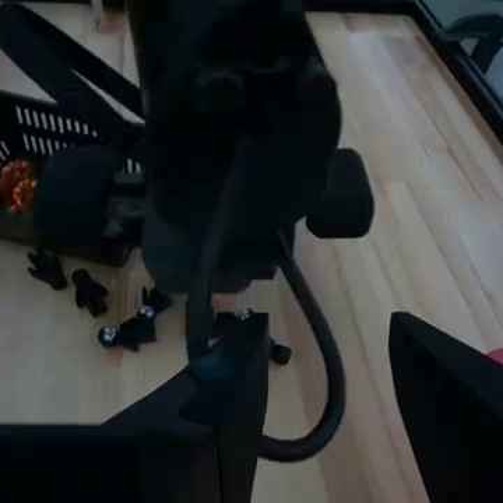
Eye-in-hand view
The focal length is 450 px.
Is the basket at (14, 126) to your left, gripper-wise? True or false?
True
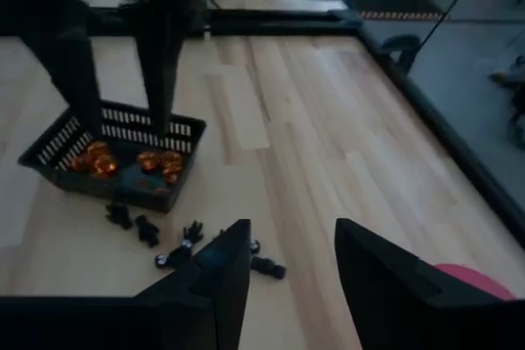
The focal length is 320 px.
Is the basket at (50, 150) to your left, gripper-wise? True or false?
True
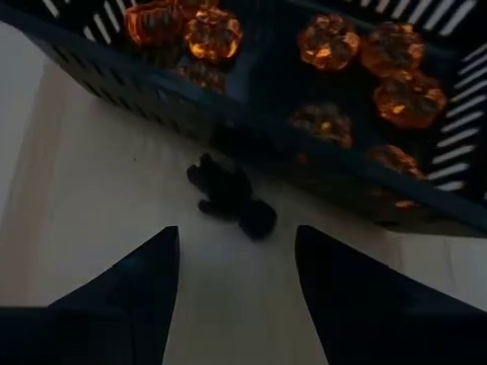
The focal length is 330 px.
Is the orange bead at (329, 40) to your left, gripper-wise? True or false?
False
